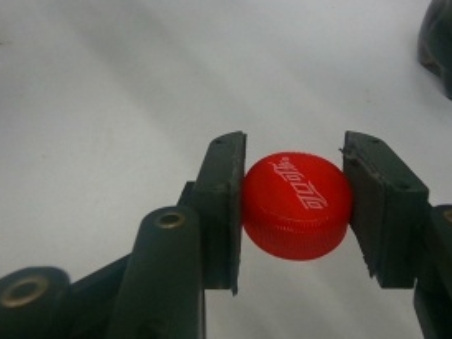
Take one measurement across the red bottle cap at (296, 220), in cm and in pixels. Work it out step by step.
Actual span ~ 2.7 cm
Opposite edges: (296, 152), (296, 260)
Span in the image = 260 - 152 = 108 px
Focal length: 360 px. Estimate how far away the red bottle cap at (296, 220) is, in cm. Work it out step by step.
Distance from the camera = focal length * actual span / span in the image = 360 * 2.7 / 108 = 9.0 cm
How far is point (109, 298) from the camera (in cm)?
6.4
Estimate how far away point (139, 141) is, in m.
0.182
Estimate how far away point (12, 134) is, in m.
0.191
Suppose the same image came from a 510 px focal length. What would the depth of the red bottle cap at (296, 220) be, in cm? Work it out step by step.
Distance from the camera = focal length * actual span / span in the image = 510 * 2.7 / 108 = 12.8 cm
